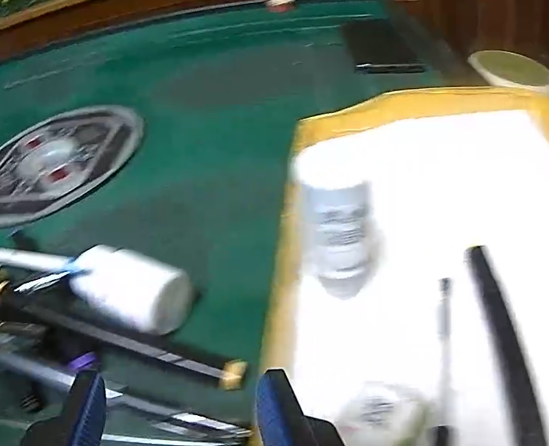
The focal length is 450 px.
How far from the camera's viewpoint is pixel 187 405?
197mm

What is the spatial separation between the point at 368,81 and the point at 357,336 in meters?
0.296

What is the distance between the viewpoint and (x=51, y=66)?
2.017ft

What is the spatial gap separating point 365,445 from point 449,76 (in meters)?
0.386

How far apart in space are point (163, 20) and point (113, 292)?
0.606 meters

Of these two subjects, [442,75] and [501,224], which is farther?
[442,75]

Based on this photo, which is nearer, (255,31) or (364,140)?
(364,140)

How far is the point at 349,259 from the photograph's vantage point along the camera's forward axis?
21.2 centimetres

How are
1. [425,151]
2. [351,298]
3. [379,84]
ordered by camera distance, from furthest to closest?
[379,84]
[425,151]
[351,298]

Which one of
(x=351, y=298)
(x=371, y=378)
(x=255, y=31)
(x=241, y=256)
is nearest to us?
(x=371, y=378)

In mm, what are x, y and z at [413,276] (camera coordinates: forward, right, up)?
(235, 76, -27)

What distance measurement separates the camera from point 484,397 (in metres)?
0.178

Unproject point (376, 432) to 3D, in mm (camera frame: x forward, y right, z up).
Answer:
(146, 39, -73)

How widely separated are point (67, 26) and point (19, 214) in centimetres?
119.4

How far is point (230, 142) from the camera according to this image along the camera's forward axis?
1.203 ft

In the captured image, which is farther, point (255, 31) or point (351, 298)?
point (255, 31)

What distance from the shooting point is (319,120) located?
1.011 ft

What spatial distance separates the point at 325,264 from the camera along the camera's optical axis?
21.7 centimetres

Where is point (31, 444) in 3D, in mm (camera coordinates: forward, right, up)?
(72, -47, -44)

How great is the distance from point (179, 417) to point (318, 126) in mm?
210

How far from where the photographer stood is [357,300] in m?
0.230

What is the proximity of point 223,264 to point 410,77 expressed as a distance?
29.5cm

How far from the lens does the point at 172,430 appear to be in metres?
0.187
